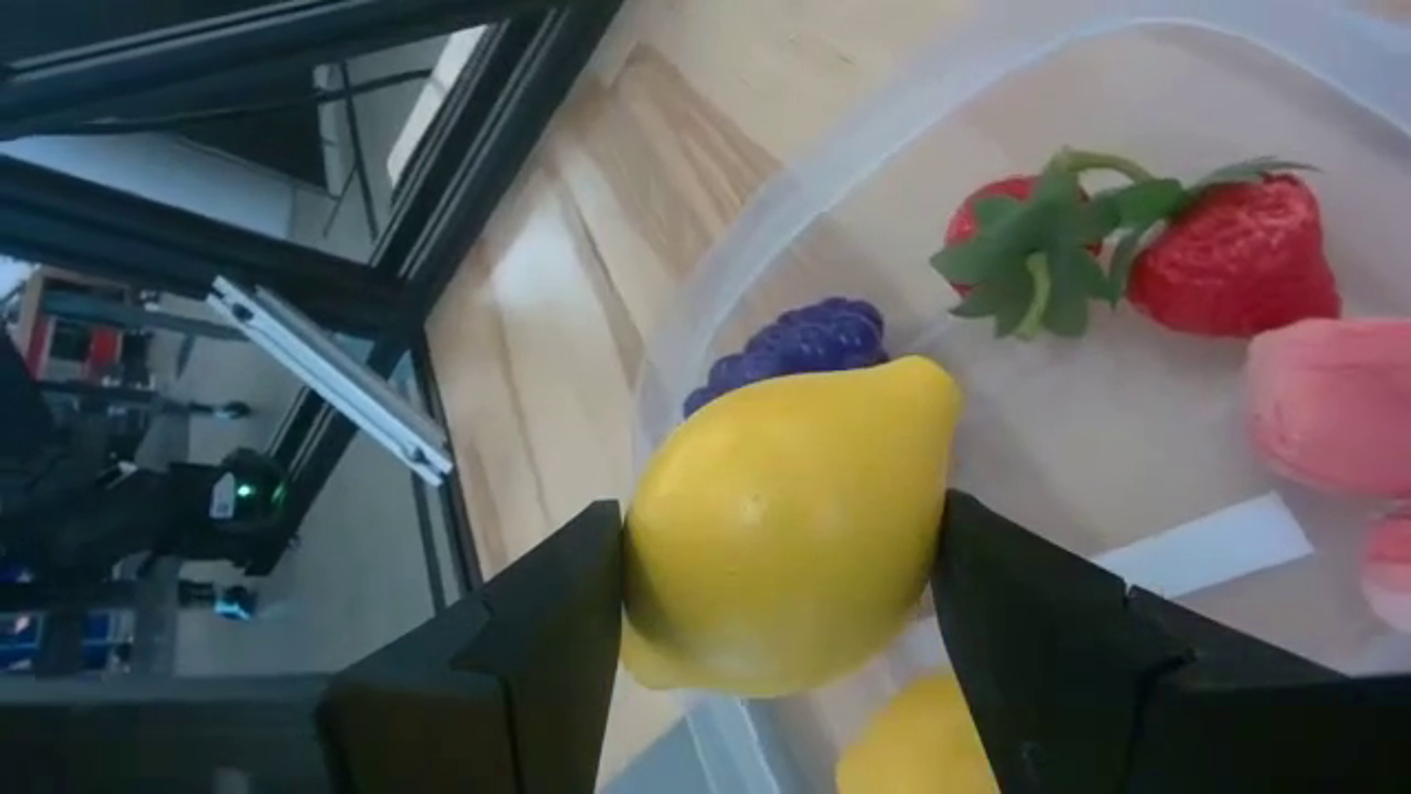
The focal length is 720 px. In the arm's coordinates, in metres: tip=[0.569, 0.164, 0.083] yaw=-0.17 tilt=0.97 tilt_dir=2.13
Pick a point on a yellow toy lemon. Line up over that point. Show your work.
Yellow toy lemon: at (788, 526)
Spot straight below the gripper: (778, 523)
Offset right in the image ≈ 0.015 m
Offset up in the image ≈ -0.003 m
Image right, in the arm's axes = (cos(yaw), sin(yaw)) = (cos(-0.17), sin(-0.17)) = (0.986, -0.169)
Image up, in the arm's axes = (-sin(yaw), cos(yaw)) = (0.169, 0.986)
Move = offset right × image right + offset up × image up = 0.015 × (0.986, -0.169) + (-0.003) × (0.169, 0.986) = (0.014, -0.005) m
Target = tip + move = (0.569, 0.164) + (0.014, -0.005) = (0.583, 0.159) m
Distance to move = √(0.014² + (-0.005)²) = 0.015 m
Lined up to begin with (within 0.02 m)? 0.015 < 0.02, so yes
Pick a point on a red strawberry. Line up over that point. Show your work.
Red strawberry: at (1202, 243)
Spot straight below the gripper: (778, 523)
Offset right in the image ≈ 0.053 m
Offset up in the image ≈ 0.050 m
Image right, in the arm's axes = (cos(yaw), sin(yaw)) = (cos(-0.17), sin(-0.17)) = (0.986, -0.169)
Image up, in the arm's axes = (-sin(yaw), cos(yaw)) = (0.169, 0.986)
Move = offset right × image right + offset up × image up = 0.053 × (0.986, -0.169) + 0.050 × (0.169, 0.986) = (0.061, 0.040) m
Target = tip + move = (0.569, 0.164) + (0.061, 0.040) = (0.630, 0.204) m
Distance to move = √(0.061² + 0.040²) = 0.073 m
Lined up to begin with (within 0.02 m)? 0.073 ≥ 0.02, so no
